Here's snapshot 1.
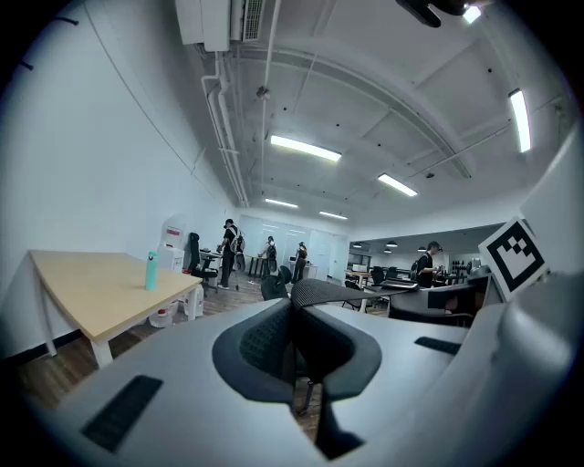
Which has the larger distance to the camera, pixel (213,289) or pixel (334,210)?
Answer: Pixel (334,210).
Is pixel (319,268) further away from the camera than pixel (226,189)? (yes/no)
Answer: Yes.
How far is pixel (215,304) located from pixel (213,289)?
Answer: 82 centimetres.
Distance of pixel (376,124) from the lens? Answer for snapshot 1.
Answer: 245 centimetres.
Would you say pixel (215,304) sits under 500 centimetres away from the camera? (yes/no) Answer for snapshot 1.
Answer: Yes.
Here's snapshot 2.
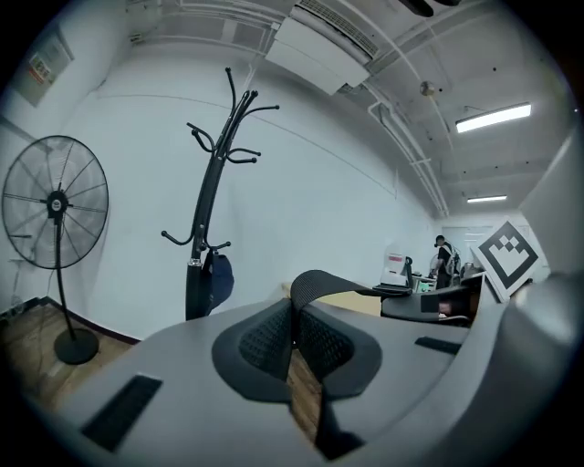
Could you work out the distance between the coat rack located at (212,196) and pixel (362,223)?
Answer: 181 centimetres.
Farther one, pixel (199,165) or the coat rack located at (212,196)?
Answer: Pixel (199,165).
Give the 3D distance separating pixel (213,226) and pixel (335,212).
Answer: 123 centimetres.
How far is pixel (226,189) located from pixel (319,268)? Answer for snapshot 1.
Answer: 506 centimetres.
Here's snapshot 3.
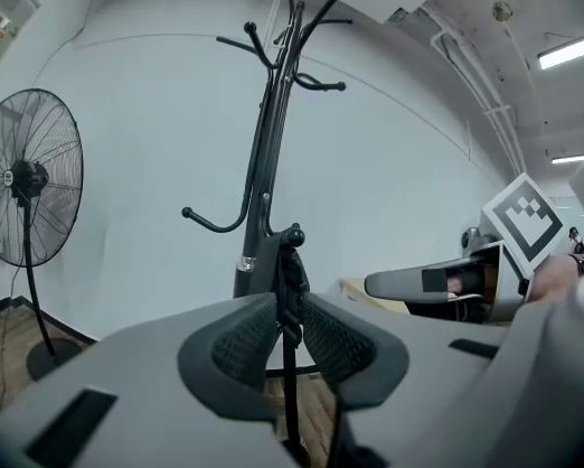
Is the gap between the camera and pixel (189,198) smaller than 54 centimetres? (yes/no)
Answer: No.
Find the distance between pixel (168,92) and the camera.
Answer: 63 centimetres.
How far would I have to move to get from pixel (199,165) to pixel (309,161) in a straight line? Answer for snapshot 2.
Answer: 104 centimetres.
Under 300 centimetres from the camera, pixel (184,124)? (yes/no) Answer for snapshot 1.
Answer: Yes.
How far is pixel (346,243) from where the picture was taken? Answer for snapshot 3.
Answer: 106 centimetres.
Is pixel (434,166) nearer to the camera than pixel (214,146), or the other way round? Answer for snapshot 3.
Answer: Pixel (214,146).
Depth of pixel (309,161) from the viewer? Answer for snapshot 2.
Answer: 137 centimetres.
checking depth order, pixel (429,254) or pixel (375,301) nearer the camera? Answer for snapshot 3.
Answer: Pixel (375,301).
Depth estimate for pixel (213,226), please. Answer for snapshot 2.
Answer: 94 centimetres.
